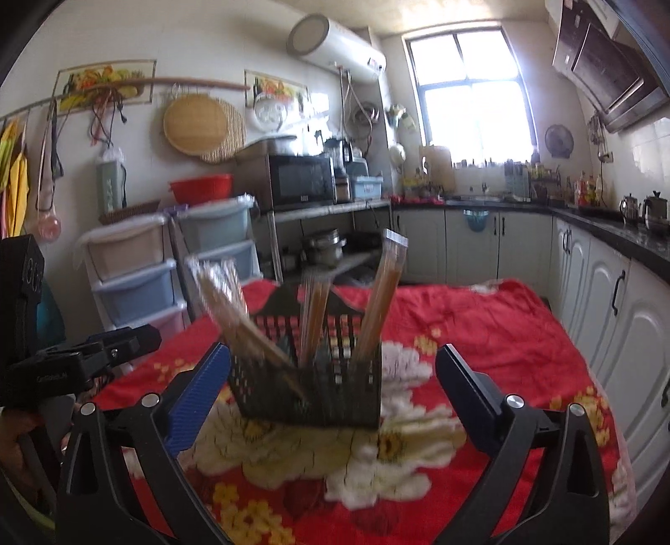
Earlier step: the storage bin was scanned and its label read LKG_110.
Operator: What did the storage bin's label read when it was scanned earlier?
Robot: It read LKG_110.
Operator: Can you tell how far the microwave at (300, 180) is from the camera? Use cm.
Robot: I'd say 116.2 centimeters.
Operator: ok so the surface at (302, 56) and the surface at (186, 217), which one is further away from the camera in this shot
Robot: It's the surface at (302, 56).
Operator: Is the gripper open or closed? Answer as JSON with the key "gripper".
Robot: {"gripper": "open"}
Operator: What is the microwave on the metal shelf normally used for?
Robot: It is normally used for heating or cooking food.
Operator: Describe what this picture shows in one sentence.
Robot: A gripper's two jaws face a dark plastic basket holding plastic-wrapped wooden utensils on a red floral cloth, in a kitchen with white cabinets and a bright window.
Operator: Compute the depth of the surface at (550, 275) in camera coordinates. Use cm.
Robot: About 127.4 centimeters from the camera.
